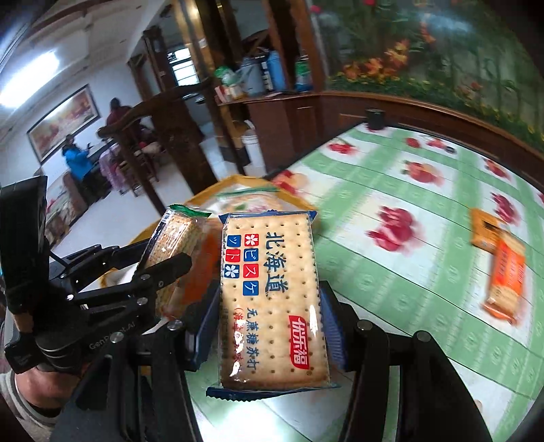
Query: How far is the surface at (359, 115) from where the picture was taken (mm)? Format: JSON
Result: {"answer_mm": 1078}
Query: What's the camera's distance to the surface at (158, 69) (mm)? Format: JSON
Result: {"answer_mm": 2219}
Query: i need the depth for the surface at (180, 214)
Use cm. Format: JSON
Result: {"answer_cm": 17.9}
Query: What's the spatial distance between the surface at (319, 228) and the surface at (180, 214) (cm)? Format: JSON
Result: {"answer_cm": 18.1}
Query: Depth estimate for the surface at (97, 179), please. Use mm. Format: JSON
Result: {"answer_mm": 2763}
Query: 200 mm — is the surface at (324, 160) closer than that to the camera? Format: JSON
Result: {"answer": false}
